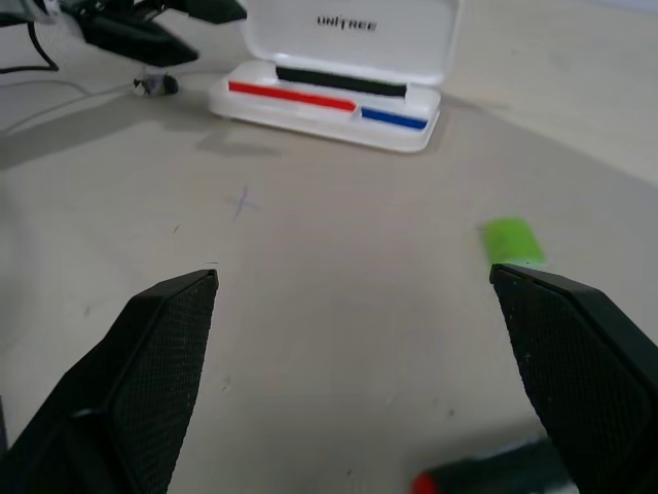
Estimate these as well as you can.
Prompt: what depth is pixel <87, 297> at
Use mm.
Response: 228 millimeters

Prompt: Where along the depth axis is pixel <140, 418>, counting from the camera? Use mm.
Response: 61 millimeters

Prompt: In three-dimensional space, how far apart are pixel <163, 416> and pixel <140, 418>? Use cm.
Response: 0.8 centimeters

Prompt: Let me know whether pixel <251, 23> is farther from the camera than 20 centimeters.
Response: yes

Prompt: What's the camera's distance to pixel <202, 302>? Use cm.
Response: 9.2 centimeters

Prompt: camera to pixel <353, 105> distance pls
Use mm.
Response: 346 millimeters

